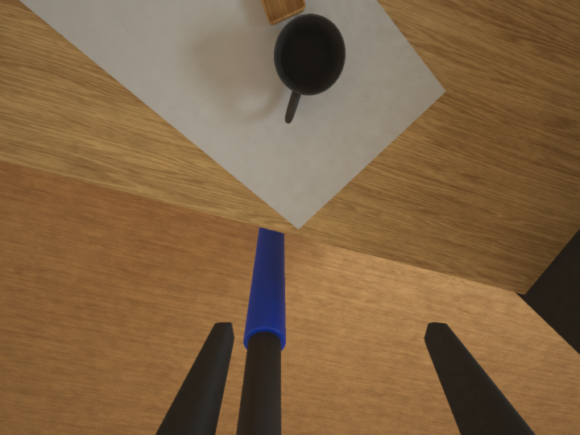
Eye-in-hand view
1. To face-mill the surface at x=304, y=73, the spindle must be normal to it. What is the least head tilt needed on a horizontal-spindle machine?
90°
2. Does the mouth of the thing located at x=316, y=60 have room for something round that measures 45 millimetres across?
yes
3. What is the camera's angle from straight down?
27°
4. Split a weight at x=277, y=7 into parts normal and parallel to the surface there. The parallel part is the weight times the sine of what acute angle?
0°
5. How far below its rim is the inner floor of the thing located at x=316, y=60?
71 millimetres
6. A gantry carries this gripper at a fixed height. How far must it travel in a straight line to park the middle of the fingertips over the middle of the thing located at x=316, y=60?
102 millimetres
